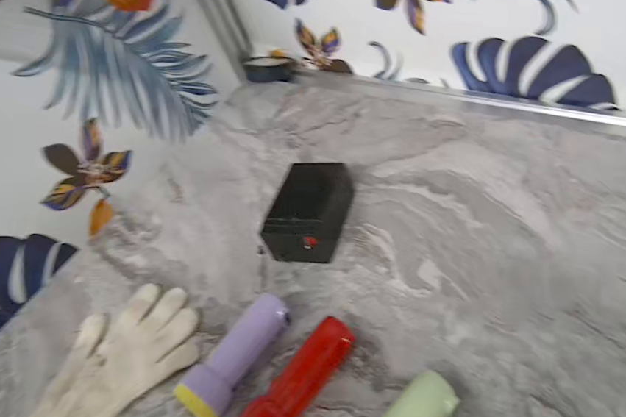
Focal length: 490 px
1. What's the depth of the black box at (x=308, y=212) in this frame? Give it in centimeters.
51 cm, roughly.
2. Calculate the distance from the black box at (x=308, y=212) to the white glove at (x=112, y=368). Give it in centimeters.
Somewhere around 26 cm.
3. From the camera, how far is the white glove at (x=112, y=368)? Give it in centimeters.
52 cm, roughly.
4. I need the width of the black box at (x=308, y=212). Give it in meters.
About 0.08 m across.
